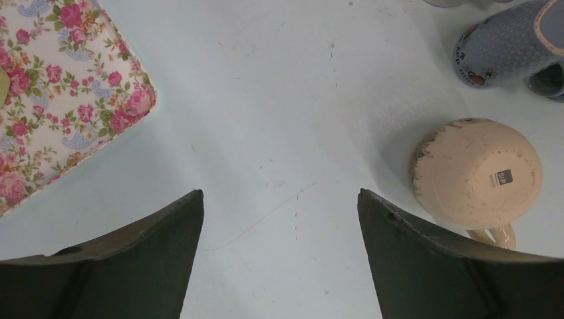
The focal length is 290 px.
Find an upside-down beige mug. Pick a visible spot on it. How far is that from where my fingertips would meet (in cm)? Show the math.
Where the fingertips would meet: at (280, 196), depth ≈ 14.9 cm
Upside-down beige mug: at (476, 173), depth ≈ 22.4 cm
Forward = object depth - fingertip depth = 22.4 - 14.9 = 7.5 cm
Right of the fingertips ≈ 15.4 cm
Down from the fingertips ≈ -0.9 cm
Total distance = sqrt(forward^2 + right^2 + down^2) = sqrt(7.5^2 + 15.4^2 + (-0.9)^2) = 17.2 cm
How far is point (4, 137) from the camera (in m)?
0.32
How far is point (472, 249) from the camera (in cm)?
7.2
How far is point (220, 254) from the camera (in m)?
0.33
